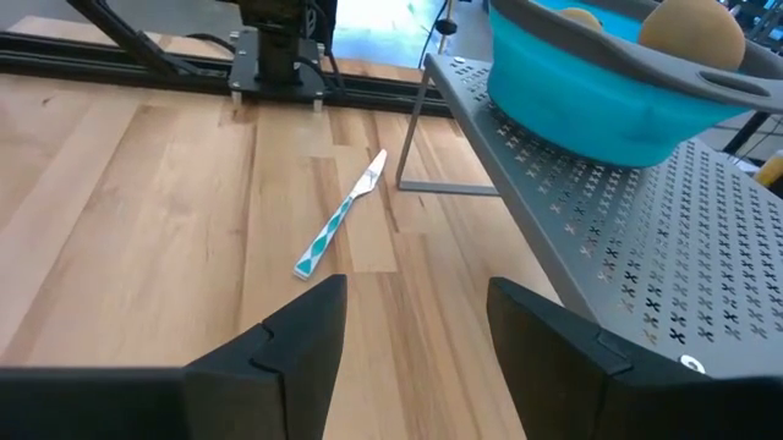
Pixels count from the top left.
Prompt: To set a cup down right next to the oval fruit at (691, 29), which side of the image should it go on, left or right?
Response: Right.

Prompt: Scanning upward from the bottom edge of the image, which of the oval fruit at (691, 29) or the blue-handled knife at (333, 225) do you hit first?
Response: The blue-handled knife.

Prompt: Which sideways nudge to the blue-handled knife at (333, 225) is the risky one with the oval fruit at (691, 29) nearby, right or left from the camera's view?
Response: Right.

